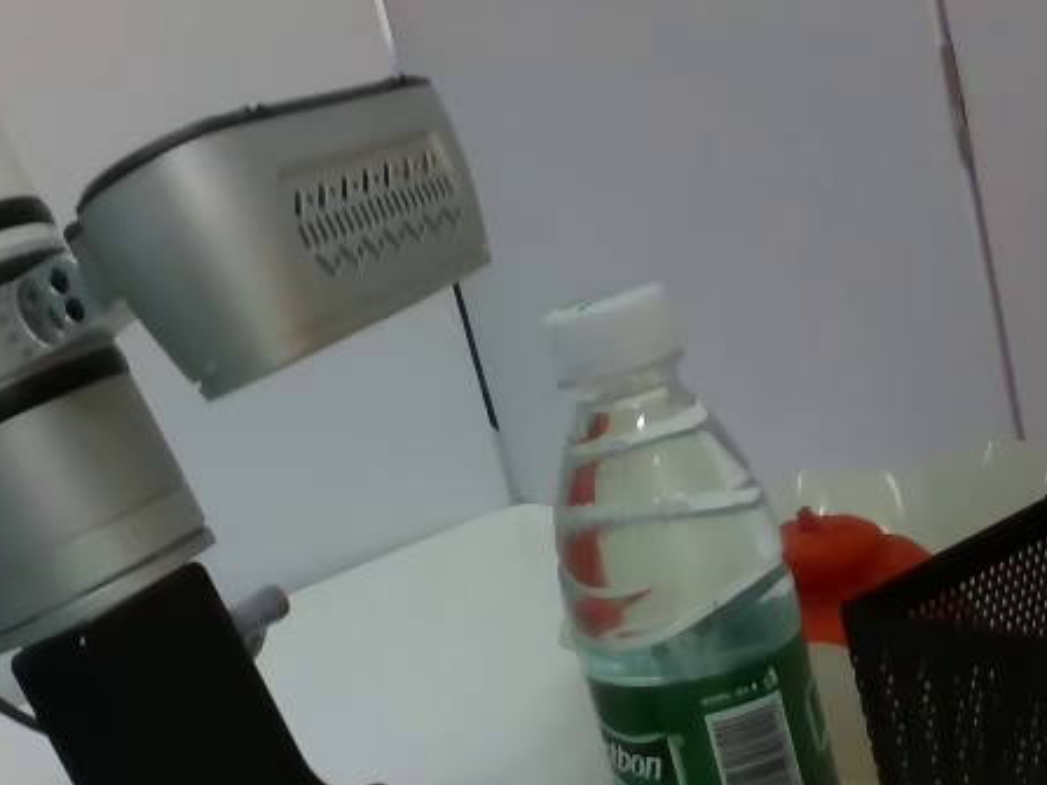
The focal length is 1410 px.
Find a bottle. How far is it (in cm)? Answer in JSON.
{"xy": [699, 685], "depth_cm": 36.4}
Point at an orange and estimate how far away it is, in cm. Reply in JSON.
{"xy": [837, 551], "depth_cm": 48.3}
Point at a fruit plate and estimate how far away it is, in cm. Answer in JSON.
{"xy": [963, 481], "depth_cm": 56.7}
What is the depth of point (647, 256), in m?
0.75
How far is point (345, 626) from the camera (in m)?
0.80
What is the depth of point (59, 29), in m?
0.81
